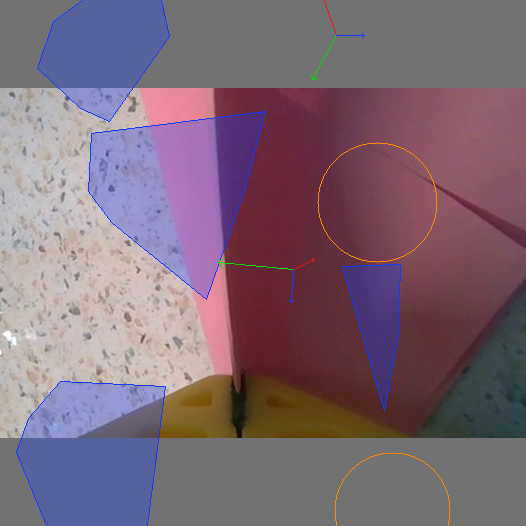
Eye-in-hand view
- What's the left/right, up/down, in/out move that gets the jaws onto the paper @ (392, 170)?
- right 2.6 centimetres, up 4.4 centimetres, forward 1.0 centimetres
